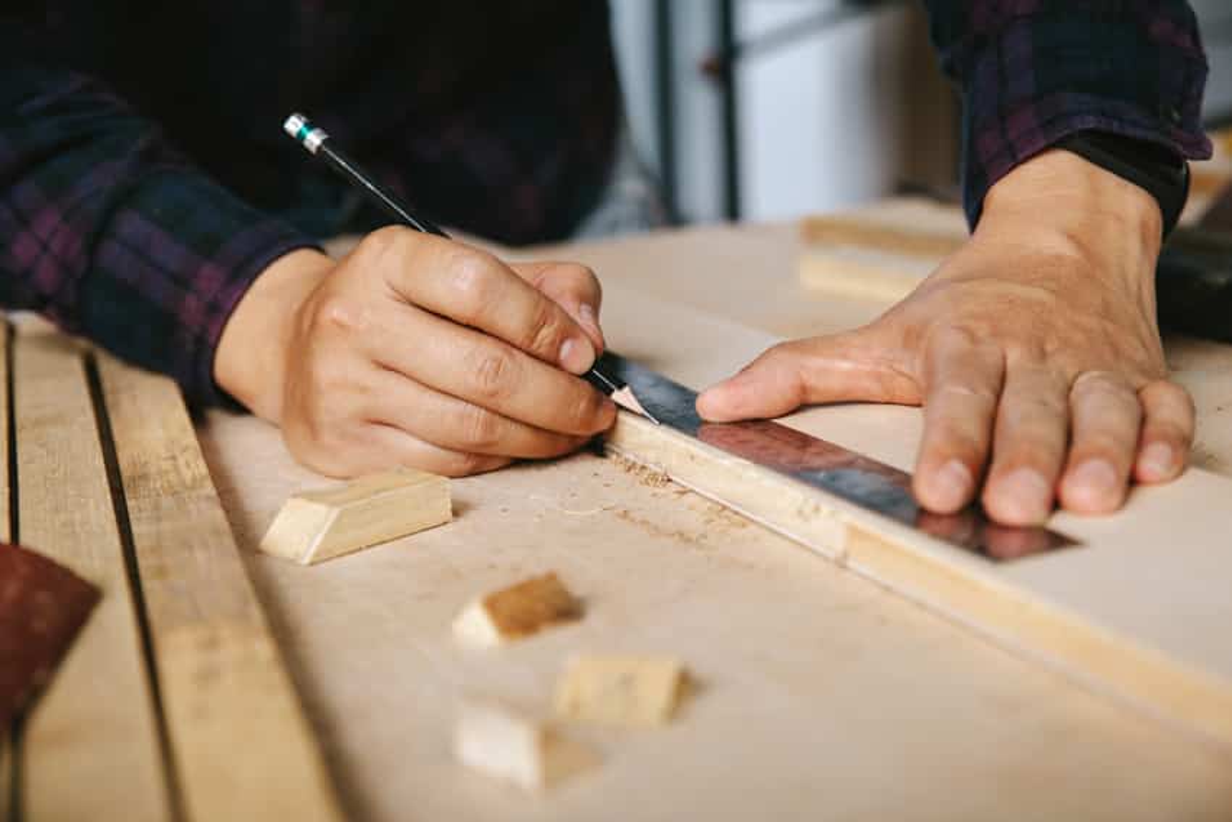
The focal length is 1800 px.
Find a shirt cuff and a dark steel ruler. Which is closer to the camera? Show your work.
Shirt cuff: pixel (1079, 92), depth ~ 66.4 cm
Dark steel ruler: pixel (829, 470), depth ~ 53.9 cm
Depths: 53.9 < 66.4
Answer: dark steel ruler
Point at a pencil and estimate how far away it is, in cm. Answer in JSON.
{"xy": [390, 200], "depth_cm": 63.5}
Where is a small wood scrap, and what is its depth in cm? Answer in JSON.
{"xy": [358, 515], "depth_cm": 53.2}
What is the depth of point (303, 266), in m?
0.67
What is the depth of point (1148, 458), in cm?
52.2
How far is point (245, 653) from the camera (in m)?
0.46
